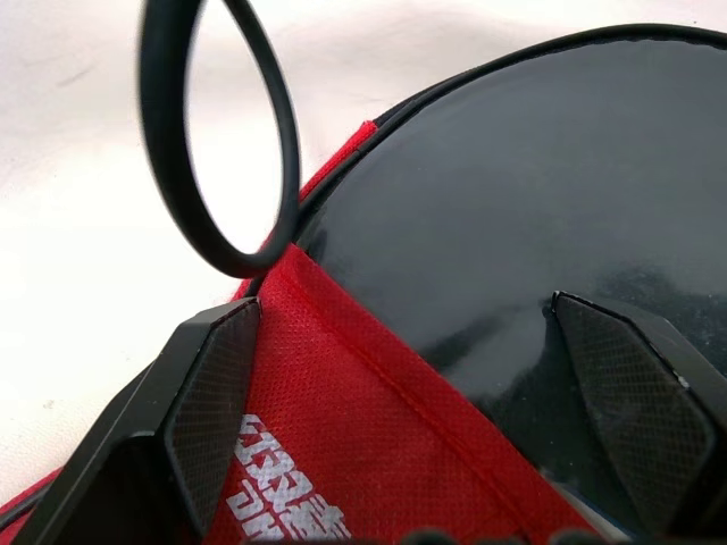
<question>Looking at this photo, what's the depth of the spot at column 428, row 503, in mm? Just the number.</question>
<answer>79</answer>
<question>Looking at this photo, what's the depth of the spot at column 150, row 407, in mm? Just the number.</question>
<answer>62</answer>
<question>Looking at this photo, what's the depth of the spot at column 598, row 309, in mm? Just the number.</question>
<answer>84</answer>
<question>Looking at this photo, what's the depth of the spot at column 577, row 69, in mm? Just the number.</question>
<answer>127</answer>
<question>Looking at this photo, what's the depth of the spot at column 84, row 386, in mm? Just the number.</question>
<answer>118</answer>
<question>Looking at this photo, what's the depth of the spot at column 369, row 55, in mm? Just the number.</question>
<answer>193</answer>
